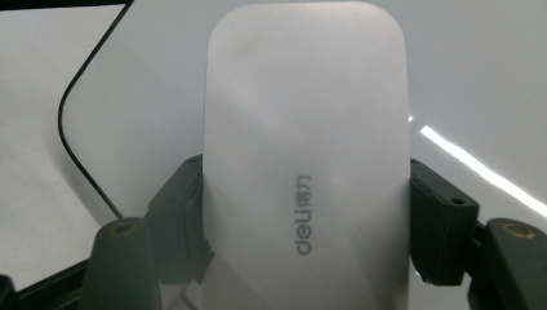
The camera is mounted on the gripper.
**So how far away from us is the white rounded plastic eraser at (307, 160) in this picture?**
That's 7.3cm.

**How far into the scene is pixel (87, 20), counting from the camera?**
Looks like 29.6cm.

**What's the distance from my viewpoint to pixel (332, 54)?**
Approximately 7.7cm.

